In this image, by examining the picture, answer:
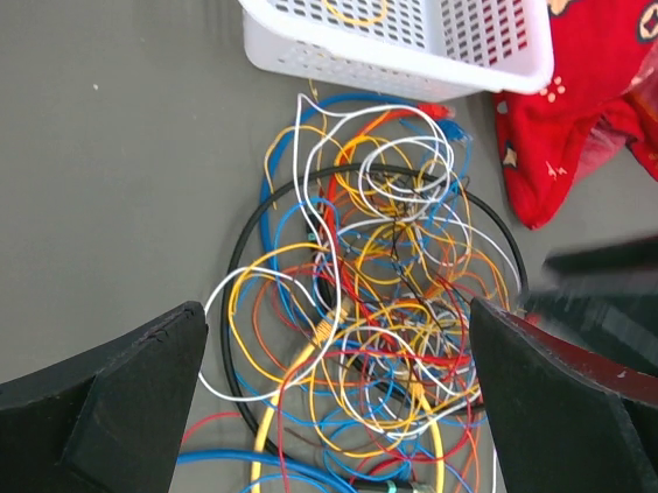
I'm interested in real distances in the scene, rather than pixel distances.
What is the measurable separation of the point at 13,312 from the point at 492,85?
0.352m

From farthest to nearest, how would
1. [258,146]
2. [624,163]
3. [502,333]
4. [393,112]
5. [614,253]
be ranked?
[624,163] > [393,112] > [258,146] > [614,253] > [502,333]

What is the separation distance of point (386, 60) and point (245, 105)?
12.1cm

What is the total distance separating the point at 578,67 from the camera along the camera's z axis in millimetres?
425

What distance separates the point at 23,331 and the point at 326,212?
0.210 m

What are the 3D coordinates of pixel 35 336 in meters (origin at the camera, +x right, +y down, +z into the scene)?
(-0.176, 0.054, 0.272)

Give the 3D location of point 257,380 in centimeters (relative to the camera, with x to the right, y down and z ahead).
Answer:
(-5.1, 9.5, 32.1)

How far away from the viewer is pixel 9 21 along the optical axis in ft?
0.976

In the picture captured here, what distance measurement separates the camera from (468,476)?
38.2 cm

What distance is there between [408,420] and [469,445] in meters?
0.101

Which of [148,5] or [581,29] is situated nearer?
[148,5]

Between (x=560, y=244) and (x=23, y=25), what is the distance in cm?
50.7

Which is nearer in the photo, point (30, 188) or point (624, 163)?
point (30, 188)

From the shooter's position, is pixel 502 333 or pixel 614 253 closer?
pixel 502 333

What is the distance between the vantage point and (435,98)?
41.7 centimetres

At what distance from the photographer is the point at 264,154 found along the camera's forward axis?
0.357m

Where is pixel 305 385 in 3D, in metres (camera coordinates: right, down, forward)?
(-0.018, 0.102, 0.332)

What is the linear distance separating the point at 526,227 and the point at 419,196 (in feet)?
0.440

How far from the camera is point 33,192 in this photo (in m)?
0.285

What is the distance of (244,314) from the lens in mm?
326

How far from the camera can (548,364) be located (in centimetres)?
9.1

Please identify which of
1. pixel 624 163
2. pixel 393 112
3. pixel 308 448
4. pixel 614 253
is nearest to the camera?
pixel 614 253

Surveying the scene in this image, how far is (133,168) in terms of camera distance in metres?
0.314
